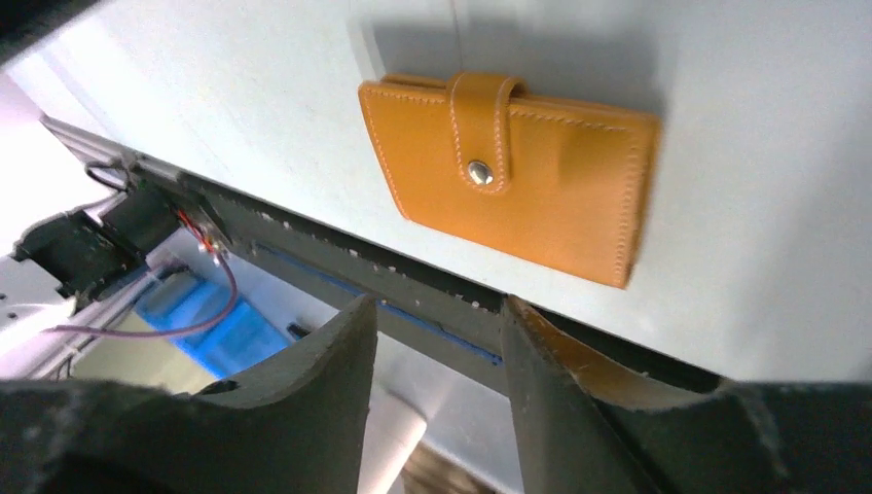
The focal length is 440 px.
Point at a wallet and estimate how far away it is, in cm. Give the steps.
Pixel: (516, 169)
Opposite edges: (366, 125), (644, 204)
Apparent size = sqrt((644 - 366)^2 + (204 - 125)^2) = 289 px
Real size: about 10.6 cm
Depth = focal length * real size / apparent size = 440 * 10.6 / 289 = 16.1 cm
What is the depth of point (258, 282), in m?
0.57
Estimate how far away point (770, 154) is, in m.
0.12
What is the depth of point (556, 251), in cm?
16.8
